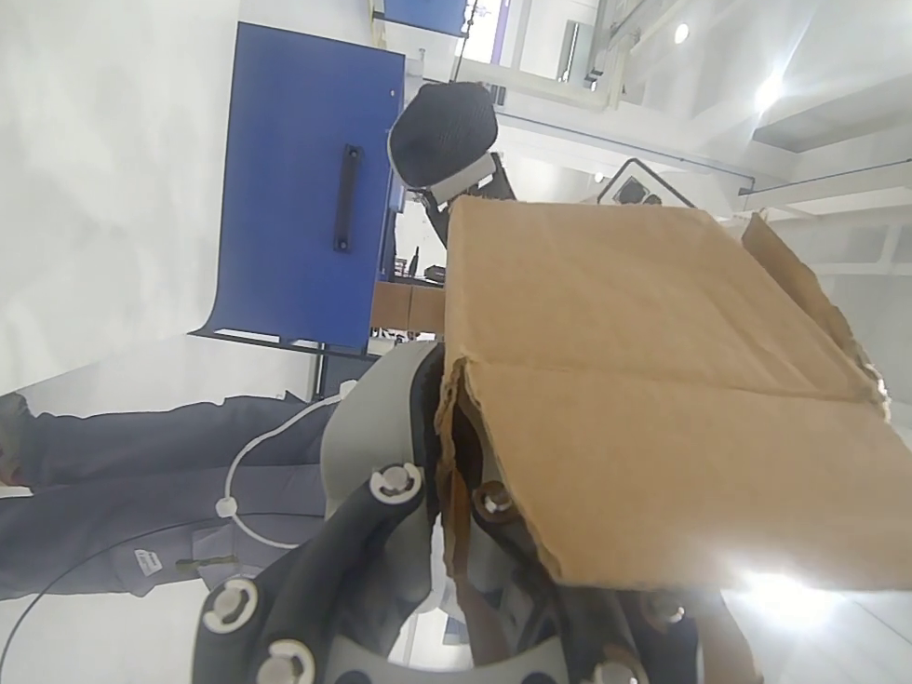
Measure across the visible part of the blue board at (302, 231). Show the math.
Physical size ≈ 39.6 cm
Edges: (291, 339), (322, 39)
Apparent size = √((322 − 291)² + (339 − 39)²) = 302 px
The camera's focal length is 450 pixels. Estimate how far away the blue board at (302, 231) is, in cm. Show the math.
Distance = focal length × physical size / apparent size = 450 × 39.6 / 302 = 59.0 cm
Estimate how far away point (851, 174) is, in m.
4.122
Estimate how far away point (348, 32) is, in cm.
390.2
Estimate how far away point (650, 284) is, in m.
0.119
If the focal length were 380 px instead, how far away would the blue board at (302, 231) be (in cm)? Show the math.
Distance = focal length × physical size / apparent size = 380 × 39.6 / 302 = 49.8 cm
